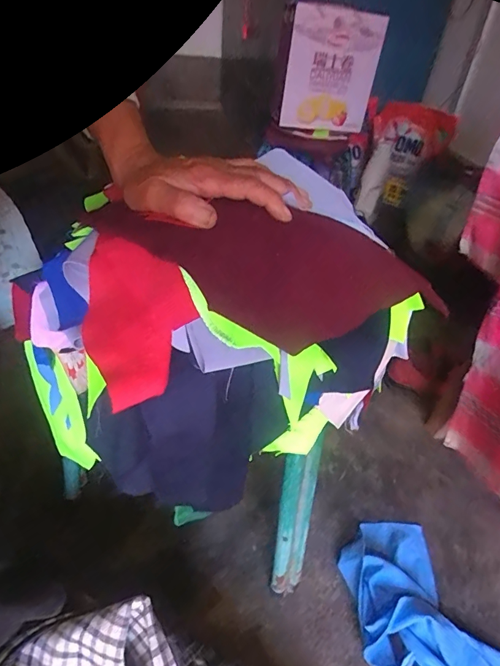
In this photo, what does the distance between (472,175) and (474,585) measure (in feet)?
2.65

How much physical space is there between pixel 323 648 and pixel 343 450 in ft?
1.01

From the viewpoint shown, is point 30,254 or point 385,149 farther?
point 385,149

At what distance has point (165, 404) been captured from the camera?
29.7 centimetres

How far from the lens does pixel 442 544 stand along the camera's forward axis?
67.3 cm

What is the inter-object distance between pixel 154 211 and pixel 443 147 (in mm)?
1050

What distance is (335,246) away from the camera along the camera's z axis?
0.36m

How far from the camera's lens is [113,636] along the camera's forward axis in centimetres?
41.6

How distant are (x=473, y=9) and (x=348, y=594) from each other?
5.721 ft

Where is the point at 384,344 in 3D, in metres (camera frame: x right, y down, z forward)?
(0.114, 0.010, 0.358)

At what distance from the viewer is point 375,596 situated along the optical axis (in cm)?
58.2

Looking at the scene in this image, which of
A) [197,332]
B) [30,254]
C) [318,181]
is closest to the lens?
[197,332]

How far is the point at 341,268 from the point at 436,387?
0.58m

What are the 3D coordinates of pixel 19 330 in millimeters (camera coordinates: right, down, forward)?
(-210, -2, 384)

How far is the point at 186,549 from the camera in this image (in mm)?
651

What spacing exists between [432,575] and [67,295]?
641mm

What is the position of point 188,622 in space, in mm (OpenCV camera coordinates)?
(-86, 402, 585)

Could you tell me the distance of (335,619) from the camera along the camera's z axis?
58.0cm

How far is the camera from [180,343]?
29.4 centimetres

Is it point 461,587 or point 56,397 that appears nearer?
point 56,397

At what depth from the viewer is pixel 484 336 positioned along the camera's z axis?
0.65m

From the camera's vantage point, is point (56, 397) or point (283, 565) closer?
point (56, 397)

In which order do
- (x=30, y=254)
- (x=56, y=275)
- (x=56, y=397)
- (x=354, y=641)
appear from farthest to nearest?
1. (x=354, y=641)
2. (x=30, y=254)
3. (x=56, y=397)
4. (x=56, y=275)
